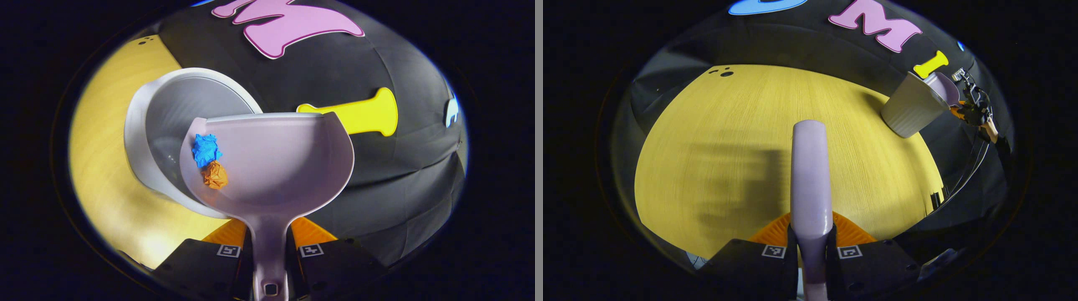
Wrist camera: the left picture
So how far away from us is the crumpled orange scrap at [215, 175] in this picture (cm)?
Answer: 14.6 centimeters
Range to the pale dustpan at [285, 167] (cm)?
Answer: 16.5 centimeters
Distance of the crumpled blue scrap at [206, 148] from the lens (cm)?
Answer: 15.6 centimeters
Between the pale dustpan at [285, 167] and the crumpled blue scrap at [206, 148], how far is it (cm)?
Answer: 10.2 centimeters
What distance separates point [339, 220] from the camera (cm)?
Answer: 45.3 centimeters
